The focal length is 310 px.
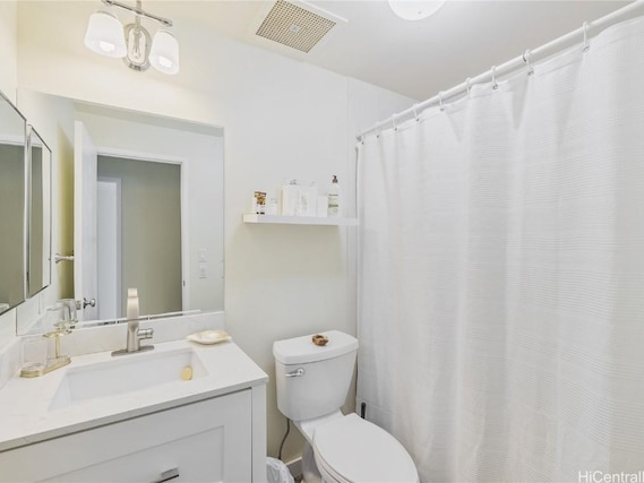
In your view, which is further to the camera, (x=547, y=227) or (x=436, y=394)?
(x=436, y=394)

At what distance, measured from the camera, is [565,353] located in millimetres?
1024

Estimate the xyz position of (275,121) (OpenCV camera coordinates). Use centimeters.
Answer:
(-25, -63, 161)

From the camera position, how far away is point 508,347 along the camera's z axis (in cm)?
118

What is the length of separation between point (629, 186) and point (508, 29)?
3.38 ft

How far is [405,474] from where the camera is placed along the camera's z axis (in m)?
1.15

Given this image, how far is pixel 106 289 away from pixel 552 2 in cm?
219

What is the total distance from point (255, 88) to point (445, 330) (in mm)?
1471

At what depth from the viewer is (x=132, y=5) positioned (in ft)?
4.09

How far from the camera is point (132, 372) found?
1133 mm

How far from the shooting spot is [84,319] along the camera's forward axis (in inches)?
46.1

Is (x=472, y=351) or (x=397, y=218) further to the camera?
(x=397, y=218)

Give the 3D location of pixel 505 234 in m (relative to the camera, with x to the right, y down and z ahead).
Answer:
(0.69, -0.03, 1.19)

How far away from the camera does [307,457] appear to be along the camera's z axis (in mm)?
1574

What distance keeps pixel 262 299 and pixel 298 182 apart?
2.15ft

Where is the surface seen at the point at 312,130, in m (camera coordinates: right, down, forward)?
(-0.05, -0.62, 1.73)

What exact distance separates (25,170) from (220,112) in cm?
79

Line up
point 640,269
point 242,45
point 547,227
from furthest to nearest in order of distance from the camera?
point 242,45 → point 547,227 → point 640,269

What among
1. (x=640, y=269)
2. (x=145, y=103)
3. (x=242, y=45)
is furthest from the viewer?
(x=242, y=45)

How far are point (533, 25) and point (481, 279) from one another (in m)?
1.21

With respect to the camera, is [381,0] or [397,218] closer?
[381,0]

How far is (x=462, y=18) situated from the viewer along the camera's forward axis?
4.59ft

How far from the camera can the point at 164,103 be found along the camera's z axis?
132cm
